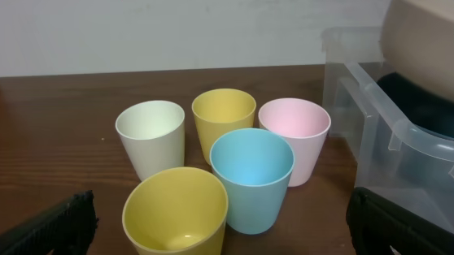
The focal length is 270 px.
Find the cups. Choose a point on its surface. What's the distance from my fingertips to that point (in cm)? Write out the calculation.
Where the fingertips would meet: at (212, 202), depth: about 9.5 cm
Cups: at (251, 175), depth: about 28.9 cm
Ahead = object depth - fingertip depth = 28.9 - 9.5 = 19.4 cm
Right of the fingertips: about 4.0 cm
Down from the fingertips: about 3.9 cm
Distance = sqrt(ahead^2 + right^2 + down^2) = sqrt(19.4^2 + 4.0^2 + 3.9^2) = 20.2 cm
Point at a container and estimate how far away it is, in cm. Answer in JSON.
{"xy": [377, 153], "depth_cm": 25.2}
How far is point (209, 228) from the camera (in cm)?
23.7
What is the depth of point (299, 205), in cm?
28.3
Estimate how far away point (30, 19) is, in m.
0.539
